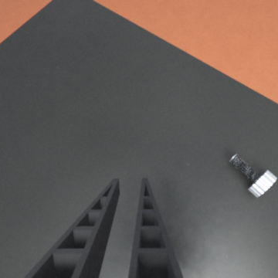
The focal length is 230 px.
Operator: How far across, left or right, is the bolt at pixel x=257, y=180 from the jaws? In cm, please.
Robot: right 10.1
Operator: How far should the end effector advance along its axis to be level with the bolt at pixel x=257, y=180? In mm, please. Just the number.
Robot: 38
